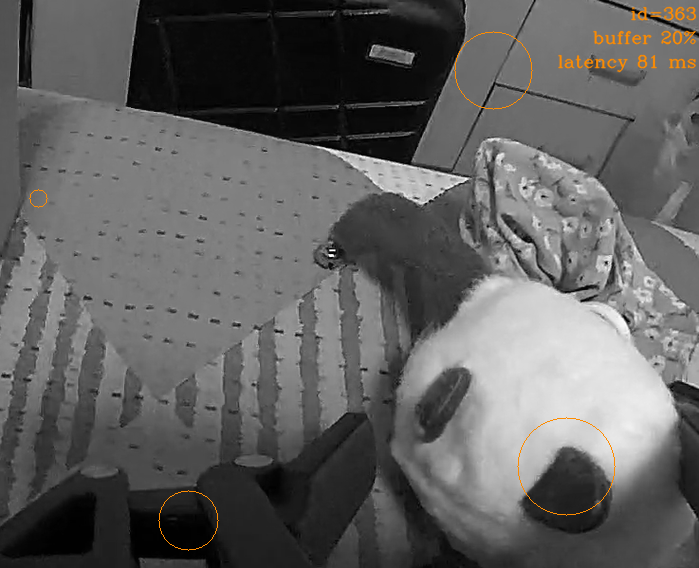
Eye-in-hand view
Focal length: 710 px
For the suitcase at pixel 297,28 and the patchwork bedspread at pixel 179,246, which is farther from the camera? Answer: The suitcase
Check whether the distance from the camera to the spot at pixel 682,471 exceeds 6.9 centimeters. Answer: Yes
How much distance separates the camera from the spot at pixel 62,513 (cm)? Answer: 8.8 centimeters
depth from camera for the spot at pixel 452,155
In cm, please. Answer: 115.1 centimeters
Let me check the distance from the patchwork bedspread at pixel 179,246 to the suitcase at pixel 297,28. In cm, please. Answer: 52.6 centimeters
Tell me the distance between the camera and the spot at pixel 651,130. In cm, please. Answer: 104.2 centimeters
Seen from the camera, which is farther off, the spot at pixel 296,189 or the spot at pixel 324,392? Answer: The spot at pixel 296,189
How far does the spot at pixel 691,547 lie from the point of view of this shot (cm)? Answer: 20.0 centimeters
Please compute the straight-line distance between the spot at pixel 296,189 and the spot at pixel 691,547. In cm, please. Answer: 18.9 centimeters
